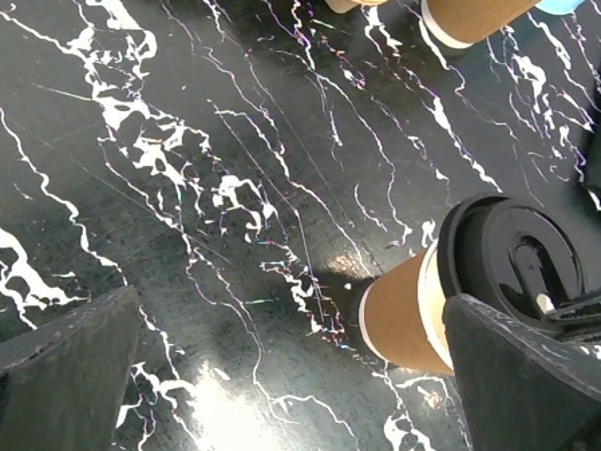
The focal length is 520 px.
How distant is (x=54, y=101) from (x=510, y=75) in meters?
0.376

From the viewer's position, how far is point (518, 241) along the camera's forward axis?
0.253 metres

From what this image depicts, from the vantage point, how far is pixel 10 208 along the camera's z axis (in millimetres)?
288

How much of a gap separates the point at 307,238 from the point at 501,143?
0.204 meters

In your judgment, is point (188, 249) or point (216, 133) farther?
point (216, 133)

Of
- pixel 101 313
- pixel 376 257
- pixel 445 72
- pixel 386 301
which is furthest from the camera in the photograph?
pixel 445 72

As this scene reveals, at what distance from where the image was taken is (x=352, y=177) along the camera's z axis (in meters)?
0.377

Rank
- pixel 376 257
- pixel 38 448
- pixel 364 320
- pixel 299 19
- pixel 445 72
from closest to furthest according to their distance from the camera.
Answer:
1. pixel 38 448
2. pixel 364 320
3. pixel 376 257
4. pixel 299 19
5. pixel 445 72

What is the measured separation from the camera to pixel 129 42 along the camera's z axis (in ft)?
1.118

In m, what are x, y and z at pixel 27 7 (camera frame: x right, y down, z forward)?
(-0.168, -0.134, 0.322)

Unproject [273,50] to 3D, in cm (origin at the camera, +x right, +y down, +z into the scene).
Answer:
(-1.9, -12.7, 38.1)

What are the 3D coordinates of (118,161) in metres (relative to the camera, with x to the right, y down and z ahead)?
(-0.110, -0.039, 0.317)

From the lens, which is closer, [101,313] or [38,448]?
[38,448]

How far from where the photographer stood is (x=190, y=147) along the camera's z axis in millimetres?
337

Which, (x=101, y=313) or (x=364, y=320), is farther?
(x=364, y=320)

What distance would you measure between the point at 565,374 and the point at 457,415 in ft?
0.976

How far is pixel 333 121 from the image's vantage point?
0.384m

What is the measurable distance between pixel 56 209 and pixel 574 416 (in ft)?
0.935

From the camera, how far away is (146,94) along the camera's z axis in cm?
33.6

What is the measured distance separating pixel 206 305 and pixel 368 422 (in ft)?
0.423

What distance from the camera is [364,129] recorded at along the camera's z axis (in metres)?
0.393

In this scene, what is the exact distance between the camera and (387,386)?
34.4 cm

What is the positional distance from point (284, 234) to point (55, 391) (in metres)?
0.253
